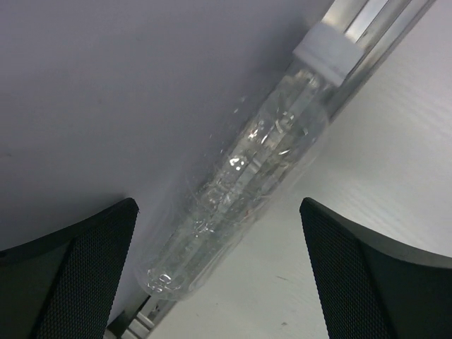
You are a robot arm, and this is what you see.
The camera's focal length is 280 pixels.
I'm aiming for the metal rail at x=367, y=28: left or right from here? right
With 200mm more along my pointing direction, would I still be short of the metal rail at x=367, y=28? nope
